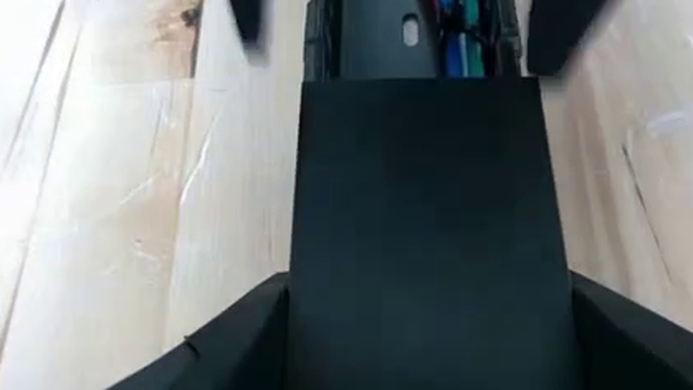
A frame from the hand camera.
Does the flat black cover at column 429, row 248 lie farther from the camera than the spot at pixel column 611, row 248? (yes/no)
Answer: No
